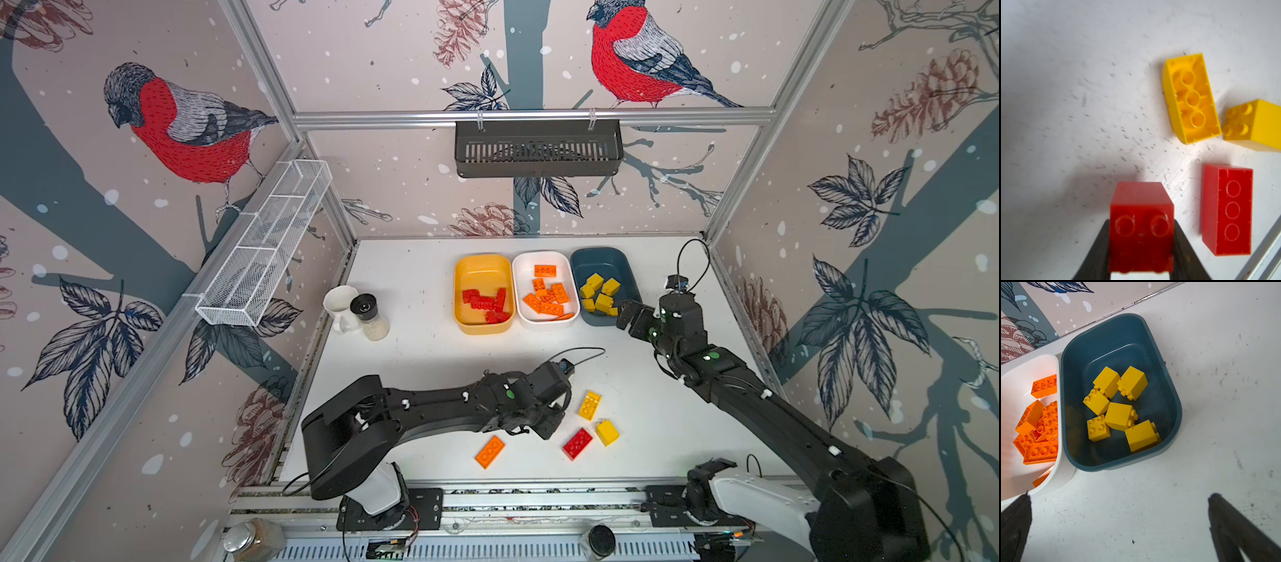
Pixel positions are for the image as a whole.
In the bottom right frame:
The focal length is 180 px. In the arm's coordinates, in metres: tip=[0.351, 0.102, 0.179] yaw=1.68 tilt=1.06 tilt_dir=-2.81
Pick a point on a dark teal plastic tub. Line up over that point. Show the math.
Dark teal plastic tub: at (1122, 335)
Spot straight below the gripper: (1166, 510)
Error right in the image ≈ -0.040 m
Error up in the image ≈ 0.279 m
Image right, in the arm's axes = (cos(yaw), sin(yaw)) = (cos(1.68), sin(1.68)) = (-0.109, 0.994)
Image up, in the arm's axes = (-sin(yaw), cos(yaw)) = (-0.994, -0.109)
Move = error right × image right + error up × image up = -0.040 × (-0.109, 0.994) + 0.279 × (-0.994, -0.109) = (-0.273, -0.070) m
Target = tip + move = (0.351, 0.102) + (-0.273, -0.070) = (0.078, 0.032) m
Length of the move = √((-0.273)² + (-0.070)²) = 0.282 m
Lined up before the move (within 0.02 m)? 0.282 ≥ 0.02, so no
